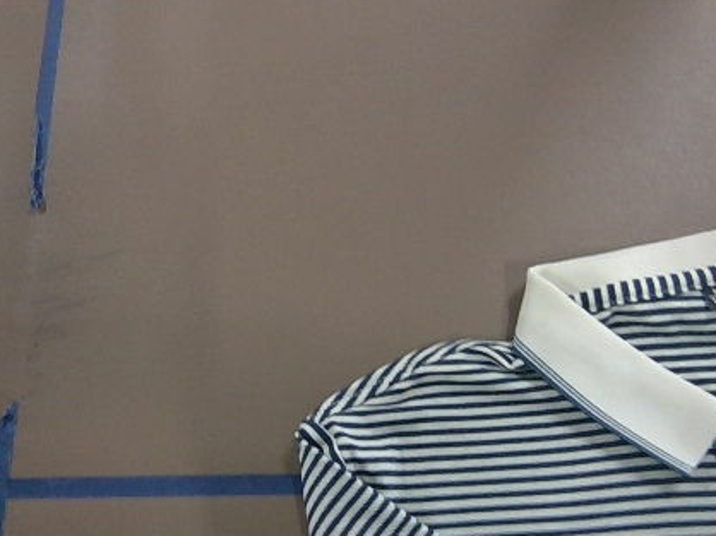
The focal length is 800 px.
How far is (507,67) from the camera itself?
0.452m

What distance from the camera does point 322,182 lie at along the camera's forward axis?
1.422 ft

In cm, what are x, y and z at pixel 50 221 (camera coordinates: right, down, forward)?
(-16.6, -2.5, 43.4)

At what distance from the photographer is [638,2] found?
1.516ft

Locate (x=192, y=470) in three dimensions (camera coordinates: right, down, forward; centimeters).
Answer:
(-8.1, 9.9, 38.4)

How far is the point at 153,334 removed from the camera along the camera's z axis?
40.9 centimetres

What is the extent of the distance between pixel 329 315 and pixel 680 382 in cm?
17.5

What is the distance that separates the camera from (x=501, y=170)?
0.431 meters

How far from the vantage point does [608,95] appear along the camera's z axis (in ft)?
1.453

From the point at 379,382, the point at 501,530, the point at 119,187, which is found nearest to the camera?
the point at 501,530

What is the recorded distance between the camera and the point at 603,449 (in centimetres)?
37.3

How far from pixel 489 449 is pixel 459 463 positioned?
1.5cm

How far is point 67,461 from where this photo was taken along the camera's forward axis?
388mm

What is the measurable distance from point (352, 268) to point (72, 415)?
0.159 m

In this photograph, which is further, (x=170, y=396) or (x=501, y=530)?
(x=170, y=396)

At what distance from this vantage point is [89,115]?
455 mm

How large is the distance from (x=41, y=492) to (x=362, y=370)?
167mm

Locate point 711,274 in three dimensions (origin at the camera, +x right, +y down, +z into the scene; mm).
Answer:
(178, 4, 401)

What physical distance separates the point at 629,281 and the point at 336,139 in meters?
0.172

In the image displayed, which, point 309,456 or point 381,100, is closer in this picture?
point 309,456

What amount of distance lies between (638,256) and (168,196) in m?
0.249

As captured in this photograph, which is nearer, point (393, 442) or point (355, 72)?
point (393, 442)

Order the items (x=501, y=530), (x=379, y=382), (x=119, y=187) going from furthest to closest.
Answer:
(x=119, y=187), (x=379, y=382), (x=501, y=530)
